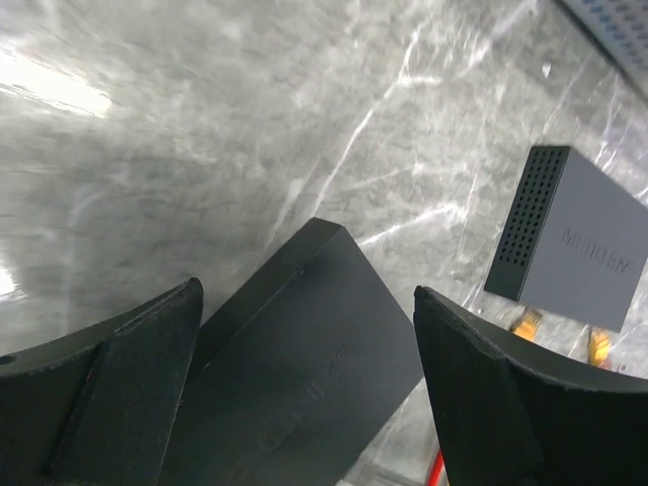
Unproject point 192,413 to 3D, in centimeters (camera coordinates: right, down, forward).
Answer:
(-4.7, 6.1, 14.3)

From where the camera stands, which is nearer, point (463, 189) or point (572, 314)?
point (463, 189)

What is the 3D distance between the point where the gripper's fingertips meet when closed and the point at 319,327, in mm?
23

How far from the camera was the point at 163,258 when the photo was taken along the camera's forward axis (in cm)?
15.2

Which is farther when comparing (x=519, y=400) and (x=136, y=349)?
(x=136, y=349)

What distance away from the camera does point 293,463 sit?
0.173 metres

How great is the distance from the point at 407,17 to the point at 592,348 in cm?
33.2

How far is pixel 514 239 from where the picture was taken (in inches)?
9.75

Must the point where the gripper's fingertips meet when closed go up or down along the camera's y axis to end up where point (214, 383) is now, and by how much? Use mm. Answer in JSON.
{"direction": "down", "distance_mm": 33}

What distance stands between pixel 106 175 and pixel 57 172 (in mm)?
15

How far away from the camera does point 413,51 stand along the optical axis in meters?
0.192

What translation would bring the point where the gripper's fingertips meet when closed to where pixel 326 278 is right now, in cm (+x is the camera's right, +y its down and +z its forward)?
(0.7, -0.4, 1.3)

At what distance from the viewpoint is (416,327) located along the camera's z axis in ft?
0.475

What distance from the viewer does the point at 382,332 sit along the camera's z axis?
184 mm

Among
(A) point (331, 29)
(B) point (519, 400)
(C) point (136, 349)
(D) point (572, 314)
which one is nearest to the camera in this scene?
(B) point (519, 400)

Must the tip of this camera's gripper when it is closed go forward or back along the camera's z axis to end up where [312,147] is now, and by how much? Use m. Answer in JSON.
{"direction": "forward", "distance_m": 0.025}

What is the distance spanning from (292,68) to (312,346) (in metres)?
0.115

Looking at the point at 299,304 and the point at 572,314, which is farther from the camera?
the point at 572,314

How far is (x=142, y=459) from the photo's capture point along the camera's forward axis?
101 millimetres

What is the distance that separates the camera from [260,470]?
6.47 inches

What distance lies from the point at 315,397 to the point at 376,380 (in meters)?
0.033

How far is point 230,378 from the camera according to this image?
148 millimetres

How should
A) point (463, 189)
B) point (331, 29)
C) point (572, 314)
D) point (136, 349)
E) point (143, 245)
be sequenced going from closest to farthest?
point (136, 349) < point (143, 245) < point (331, 29) < point (463, 189) < point (572, 314)

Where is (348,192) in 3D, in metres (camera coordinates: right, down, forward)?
(0.012, -0.025, 0.189)

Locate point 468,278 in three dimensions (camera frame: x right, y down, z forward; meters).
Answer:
(0.091, 0.021, 0.248)

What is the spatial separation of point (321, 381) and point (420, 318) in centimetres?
5.8

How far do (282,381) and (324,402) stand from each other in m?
0.026
